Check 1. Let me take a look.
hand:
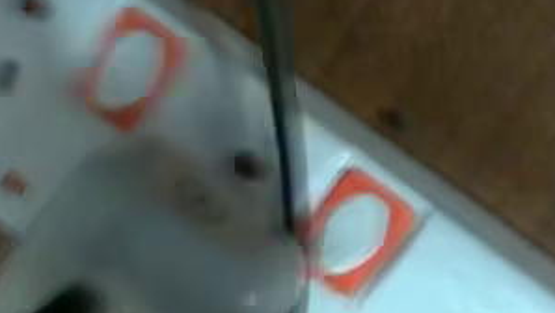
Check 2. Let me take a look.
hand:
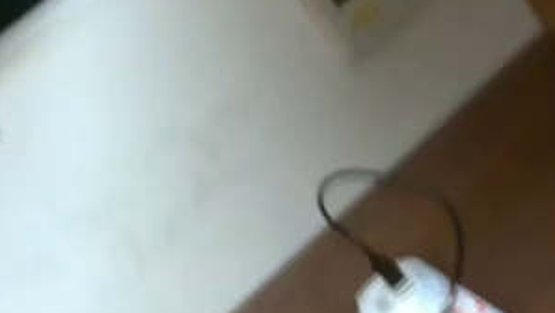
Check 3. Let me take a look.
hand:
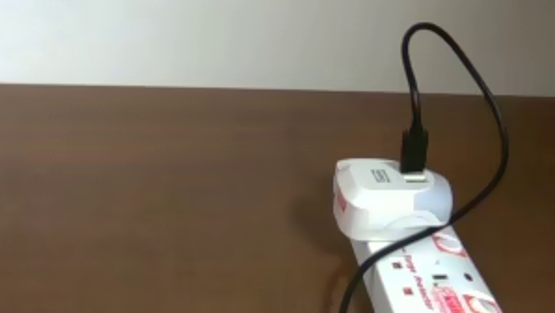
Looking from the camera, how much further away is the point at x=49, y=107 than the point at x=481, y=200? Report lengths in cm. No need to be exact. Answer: The depth of the point at x=49, y=107 minus the depth of the point at x=481, y=200 comes out to 8 cm.
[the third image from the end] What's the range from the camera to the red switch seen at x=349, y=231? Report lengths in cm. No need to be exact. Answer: Along the camera's viewing axis, the red switch seen at x=349, y=231 is 12 cm out.
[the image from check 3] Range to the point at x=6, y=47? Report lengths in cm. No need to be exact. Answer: The depth at the point at x=6, y=47 is 57 cm.
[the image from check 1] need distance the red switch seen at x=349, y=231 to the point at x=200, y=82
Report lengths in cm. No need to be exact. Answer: The segment joining the red switch seen at x=349, y=231 and the point at x=200, y=82 has a length of 4 cm.
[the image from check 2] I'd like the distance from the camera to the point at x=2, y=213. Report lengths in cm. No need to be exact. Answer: The point at x=2, y=213 sits 61 cm from the camera.
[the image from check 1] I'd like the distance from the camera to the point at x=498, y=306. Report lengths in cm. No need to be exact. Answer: The distance between the camera and the point at x=498, y=306 comes out to 12 cm.
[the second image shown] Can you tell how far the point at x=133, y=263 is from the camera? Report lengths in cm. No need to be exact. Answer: The point at x=133, y=263 lies at roughly 66 cm from the camera.
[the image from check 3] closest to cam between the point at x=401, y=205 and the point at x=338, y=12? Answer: Of the point at x=401, y=205 and the point at x=338, y=12, the camera is closer to the point at x=401, y=205.
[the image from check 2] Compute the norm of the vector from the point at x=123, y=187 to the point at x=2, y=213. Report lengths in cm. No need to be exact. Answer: distance from the point at x=123, y=187 to the point at x=2, y=213 is roughly 12 cm
